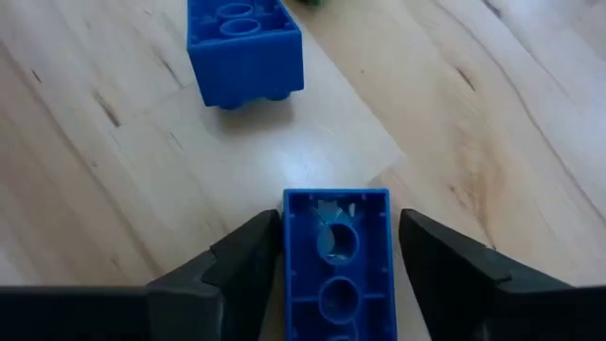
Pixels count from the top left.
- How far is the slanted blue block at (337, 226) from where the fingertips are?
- 1.4 cm.
